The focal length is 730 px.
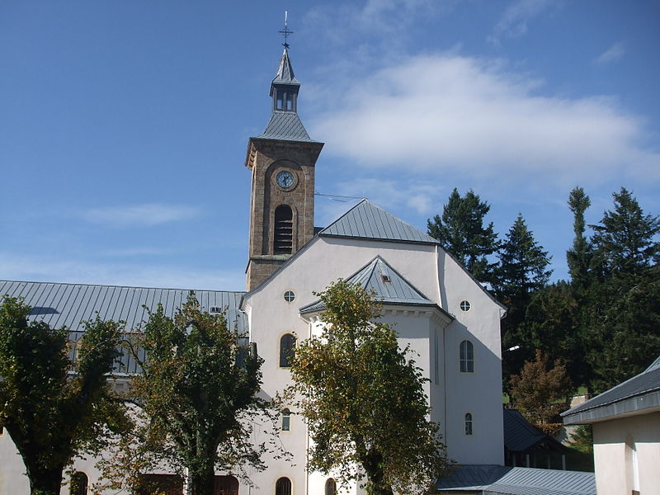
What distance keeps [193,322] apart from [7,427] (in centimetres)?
617

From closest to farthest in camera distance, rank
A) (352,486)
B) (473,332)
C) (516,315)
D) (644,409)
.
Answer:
(644,409) → (352,486) → (473,332) → (516,315)

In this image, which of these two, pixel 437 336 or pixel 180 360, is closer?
pixel 180 360

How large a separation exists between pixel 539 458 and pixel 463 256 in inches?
829

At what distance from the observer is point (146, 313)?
40875 millimetres

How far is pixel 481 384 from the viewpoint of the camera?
3591 centimetres

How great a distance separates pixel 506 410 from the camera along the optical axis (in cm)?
4431

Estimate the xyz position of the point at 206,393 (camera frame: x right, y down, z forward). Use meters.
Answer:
(-3.74, 4.42, 22.20)

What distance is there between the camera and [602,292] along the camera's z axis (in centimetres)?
5475

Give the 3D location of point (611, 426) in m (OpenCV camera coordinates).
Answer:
(6.17, 3.91, 16.02)

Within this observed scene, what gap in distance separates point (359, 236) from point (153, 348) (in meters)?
15.9

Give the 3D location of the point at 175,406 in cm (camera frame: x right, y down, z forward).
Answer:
(-473, 486, 2239)

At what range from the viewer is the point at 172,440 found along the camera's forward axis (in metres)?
23.5

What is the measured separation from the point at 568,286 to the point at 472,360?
41.1m

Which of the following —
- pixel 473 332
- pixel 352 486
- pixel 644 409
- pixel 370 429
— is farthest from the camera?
pixel 473 332

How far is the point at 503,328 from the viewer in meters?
57.5

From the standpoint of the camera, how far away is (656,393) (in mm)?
11906

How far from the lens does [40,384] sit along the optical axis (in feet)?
70.3

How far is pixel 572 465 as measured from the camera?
45.0 meters

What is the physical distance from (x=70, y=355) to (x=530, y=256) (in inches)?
1512

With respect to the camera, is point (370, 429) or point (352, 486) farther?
point (352, 486)

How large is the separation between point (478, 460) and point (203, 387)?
17.4 meters

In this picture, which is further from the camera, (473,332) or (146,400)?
(473,332)
